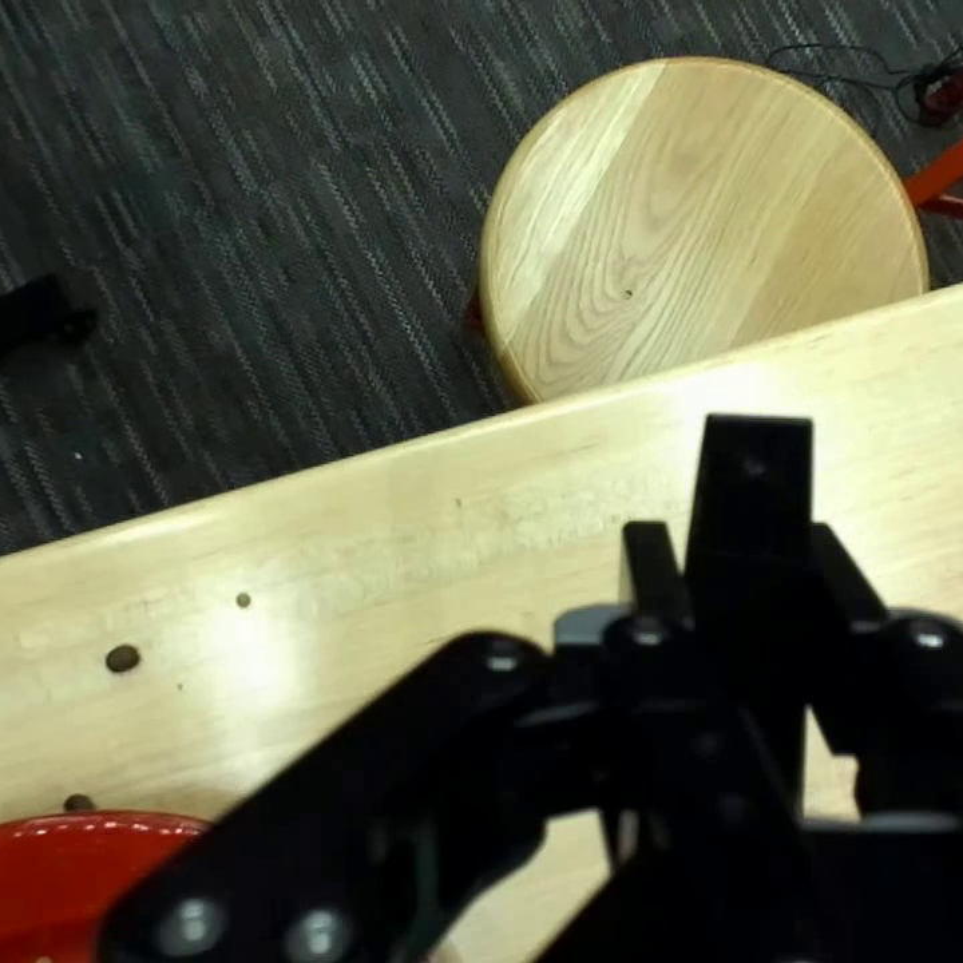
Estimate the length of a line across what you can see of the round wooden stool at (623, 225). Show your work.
True span ≈ 32.2 cm
Opposite edges: (479, 268), (879, 149)
Span in pixels = √((879 − 479)² + (268 − 149)²) = 417 px
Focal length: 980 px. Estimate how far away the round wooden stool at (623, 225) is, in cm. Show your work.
Distance = focal length × true span ÷ span in pixels = 980 × 32.2 ÷ 417 = 75.7 cm
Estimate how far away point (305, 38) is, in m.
1.44
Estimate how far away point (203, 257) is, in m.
1.38
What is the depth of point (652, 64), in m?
0.74
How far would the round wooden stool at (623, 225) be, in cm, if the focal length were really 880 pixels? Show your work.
Distance = focal length × true span ÷ span in pixels = 880 × 32.2 ÷ 417 = 68.0 cm
